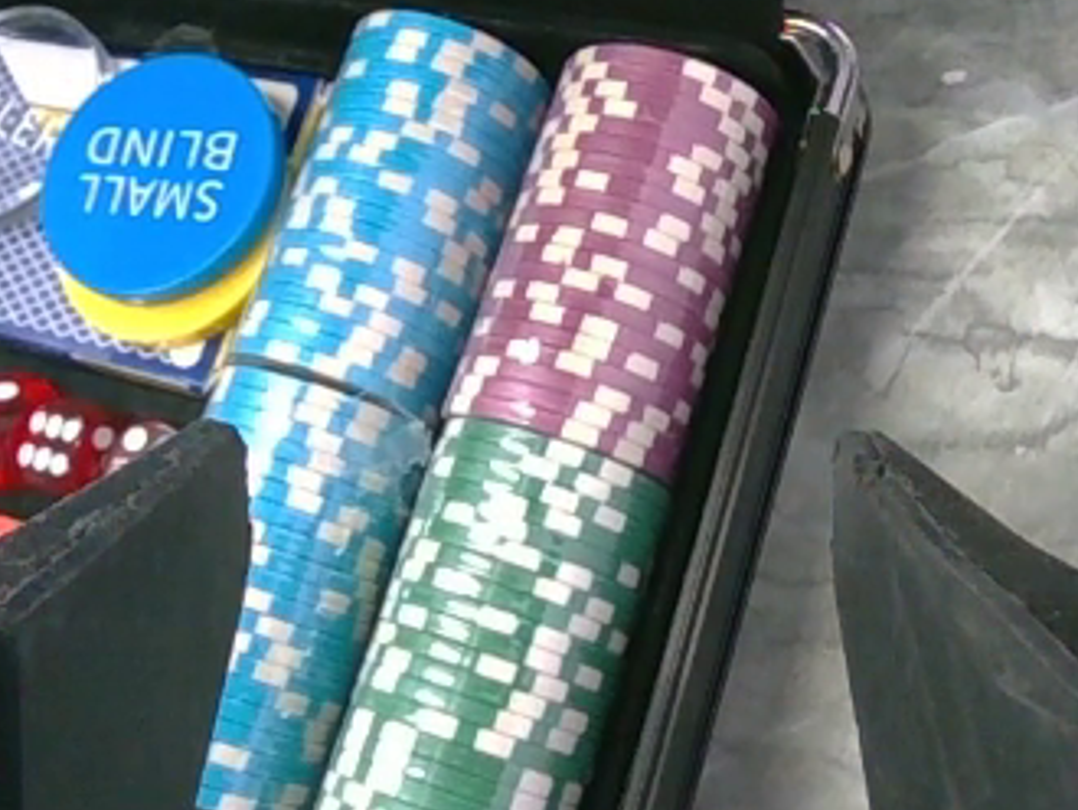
**What width must the gripper clear to close on the blue disc at (161, 187)? Answer in a sentence.**
The width across the blue disc at (161, 187) works out to 4.9cm.

**Need depth of the blue disc at (161, 187) from the camera. Answer in a sentence.**
From the lens, the blue disc at (161, 187) is about 26.5cm away.

**Distance of the yellow disc at (171, 321) from the lens? Answer in a sentence.**
The camera's distance to the yellow disc at (171, 321) comes out to 26.3cm.

